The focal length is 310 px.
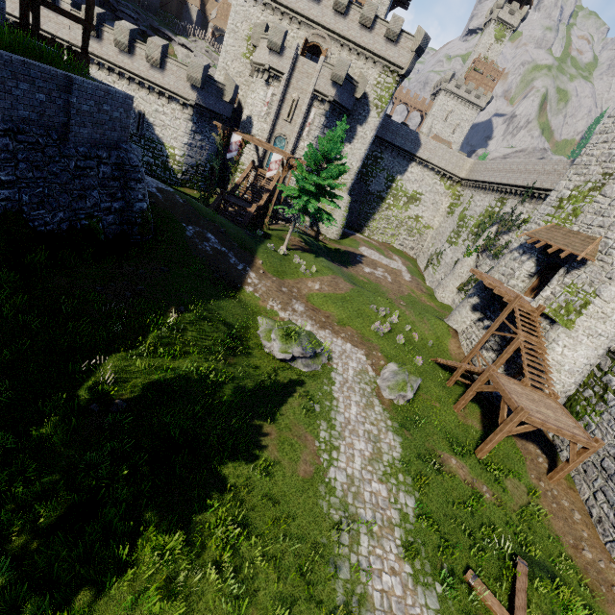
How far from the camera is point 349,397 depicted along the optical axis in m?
14.8

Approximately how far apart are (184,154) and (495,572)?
38732 mm

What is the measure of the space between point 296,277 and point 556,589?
20350 millimetres

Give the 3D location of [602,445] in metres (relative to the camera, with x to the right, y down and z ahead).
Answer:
(12.88, 6.03, 13.45)

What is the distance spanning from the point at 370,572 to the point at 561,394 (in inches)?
607

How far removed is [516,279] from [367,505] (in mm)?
19800

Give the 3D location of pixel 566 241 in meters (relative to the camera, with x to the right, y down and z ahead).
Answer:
(15.94, -4.05, 18.92)

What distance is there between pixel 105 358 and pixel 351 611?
9793 millimetres

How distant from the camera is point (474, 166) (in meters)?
42.8

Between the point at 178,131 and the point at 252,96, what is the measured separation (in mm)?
9313

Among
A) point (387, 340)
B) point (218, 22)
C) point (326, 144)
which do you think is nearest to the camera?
point (387, 340)

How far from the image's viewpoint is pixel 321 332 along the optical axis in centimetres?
1920

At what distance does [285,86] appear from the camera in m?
32.2

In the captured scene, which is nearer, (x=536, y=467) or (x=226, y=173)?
(x=536, y=467)

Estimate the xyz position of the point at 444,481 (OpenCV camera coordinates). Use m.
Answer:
(5.63, 7.17, 12.64)

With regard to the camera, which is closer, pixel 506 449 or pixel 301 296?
pixel 506 449

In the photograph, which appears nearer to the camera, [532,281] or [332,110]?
[532,281]

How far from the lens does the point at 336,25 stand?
107 feet

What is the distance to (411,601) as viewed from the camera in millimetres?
8422

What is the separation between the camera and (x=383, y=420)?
565 inches

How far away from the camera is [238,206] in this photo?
27.5 m

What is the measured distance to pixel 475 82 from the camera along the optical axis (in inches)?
2689

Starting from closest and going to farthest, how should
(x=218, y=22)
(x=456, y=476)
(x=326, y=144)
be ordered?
1. (x=456, y=476)
2. (x=326, y=144)
3. (x=218, y=22)
